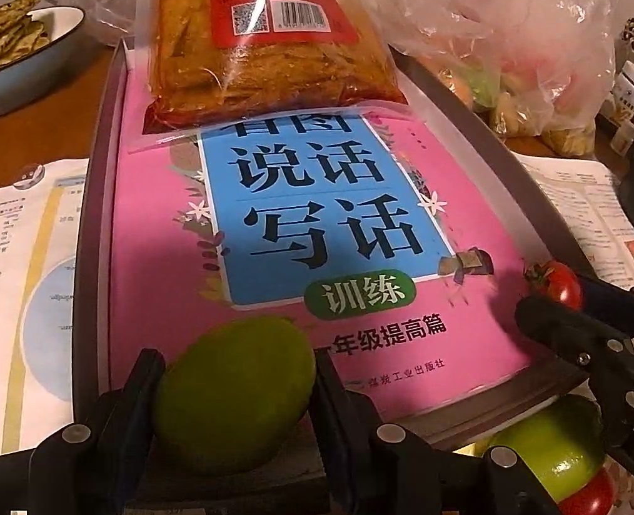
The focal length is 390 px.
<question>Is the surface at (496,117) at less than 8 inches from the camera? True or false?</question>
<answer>False</answer>
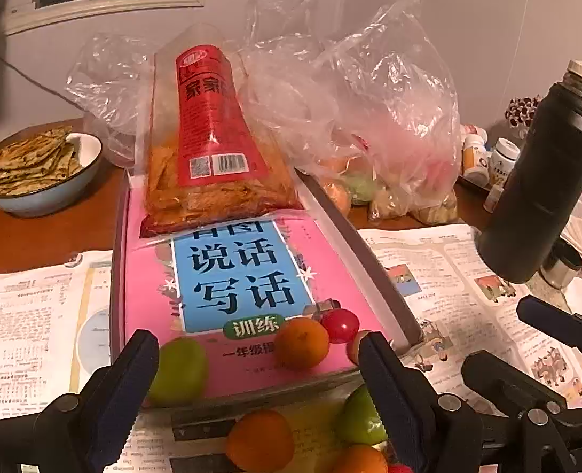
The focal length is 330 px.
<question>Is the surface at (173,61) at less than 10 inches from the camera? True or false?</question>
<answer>False</answer>
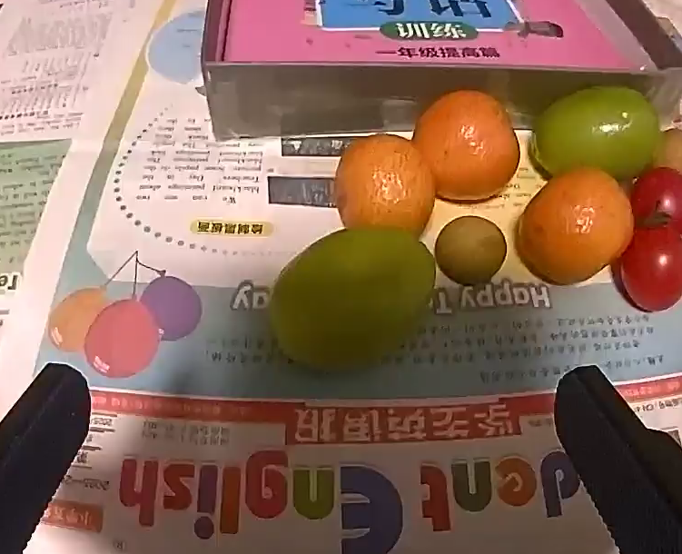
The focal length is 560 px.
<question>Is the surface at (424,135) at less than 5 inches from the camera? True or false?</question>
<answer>False</answer>
